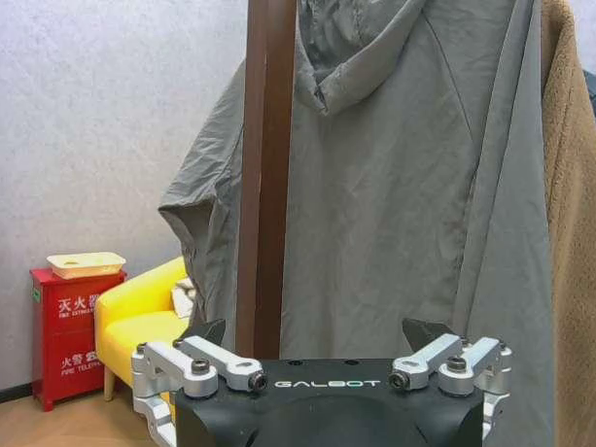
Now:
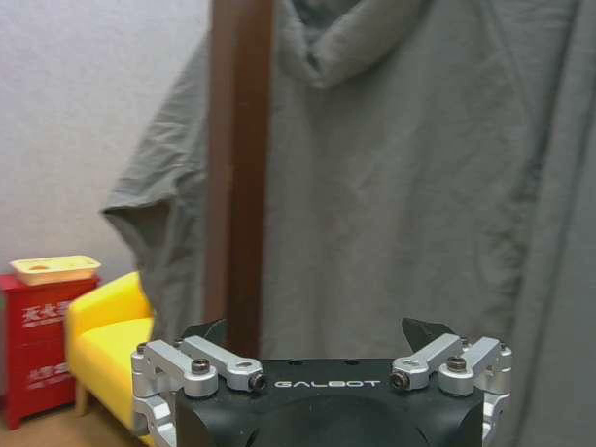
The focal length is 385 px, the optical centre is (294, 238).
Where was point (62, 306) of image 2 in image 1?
[93, 298]
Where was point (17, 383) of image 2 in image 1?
[51, 369]
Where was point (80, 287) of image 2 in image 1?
[108, 281]
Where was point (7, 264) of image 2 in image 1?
[44, 259]
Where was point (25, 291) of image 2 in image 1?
[60, 284]
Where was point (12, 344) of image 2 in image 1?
[48, 332]
